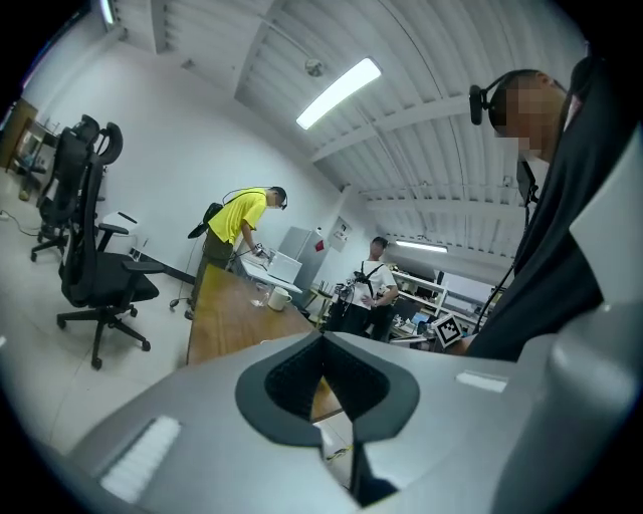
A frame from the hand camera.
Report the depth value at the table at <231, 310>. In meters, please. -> Around 0.528m.
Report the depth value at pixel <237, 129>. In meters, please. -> Around 1.667m.
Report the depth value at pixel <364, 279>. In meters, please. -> Around 1.572m.
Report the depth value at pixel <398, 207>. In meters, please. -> Around 2.555m.
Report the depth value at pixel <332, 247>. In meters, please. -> Around 2.847m.
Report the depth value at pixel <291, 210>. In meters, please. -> Around 2.428m.
